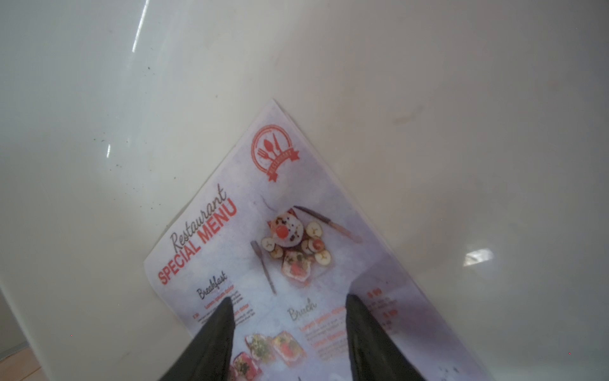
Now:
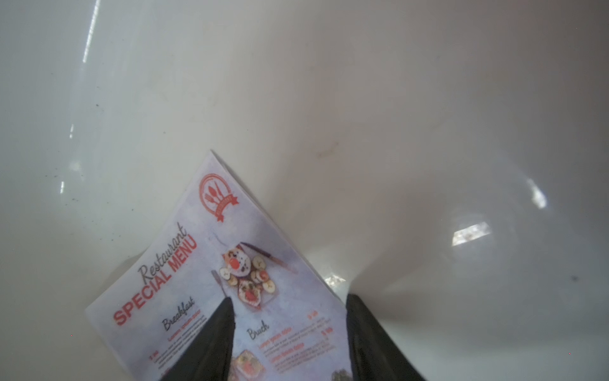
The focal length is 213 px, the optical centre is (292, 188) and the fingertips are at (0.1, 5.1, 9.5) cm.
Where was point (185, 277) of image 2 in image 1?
[216, 249]
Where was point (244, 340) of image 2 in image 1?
[283, 321]
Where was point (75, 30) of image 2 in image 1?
out of view
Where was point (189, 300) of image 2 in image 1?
[221, 275]
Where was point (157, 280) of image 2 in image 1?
[186, 250]
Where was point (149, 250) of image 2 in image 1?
[181, 217]
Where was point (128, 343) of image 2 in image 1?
[173, 300]
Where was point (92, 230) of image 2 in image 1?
[132, 197]
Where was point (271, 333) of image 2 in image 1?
[317, 313]
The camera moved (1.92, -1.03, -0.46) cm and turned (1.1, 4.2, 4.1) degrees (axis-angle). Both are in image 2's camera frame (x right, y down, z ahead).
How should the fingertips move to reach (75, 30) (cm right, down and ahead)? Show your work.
Match in image 1: out of view, so can't triangulate
Estimated depth ≈ 10.0 cm
Right of the camera ≈ -10.2 cm
Down from the camera ≈ -7.0 cm
Offset = (right, down, depth) - fingertips = (-10.2, -7.0, 10.0) - (0.1, 5.1, 9.5) = (-10.3, -12.1, 0.5) cm
Between the fingers? no
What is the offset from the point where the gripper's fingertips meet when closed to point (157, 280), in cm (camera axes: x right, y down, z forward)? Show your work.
Match in image 1: (186, 250)
Lens distortion: small
With the camera's turn undone = (186, 250) rotated by (-1.1, -4.2, -4.1) degrees = (170, 265)
Disparity in y = 265 - 280 = -15 px
Pixels from centre = 265 - 188 = 77 px
Depth = (focal length × move down - pixels from centre × move ahead) / disparity = (213 × (-1.03) - 77 × (-0.46)) / (-15) = (-219.39 - (-35.42)) / (-15) = -183.97 / (-15) = 12.3 cm
Right of the camera ≈ -7.8 cm
Down from the camera ≈ 5.0 cm
Offset = (right, down, depth) - fingertips = (-7.8, 5.0, 12.3) - (0.1, 5.1, 9.5) = (-7.9, -0.1, 2.8) cm
Between the fingers? no
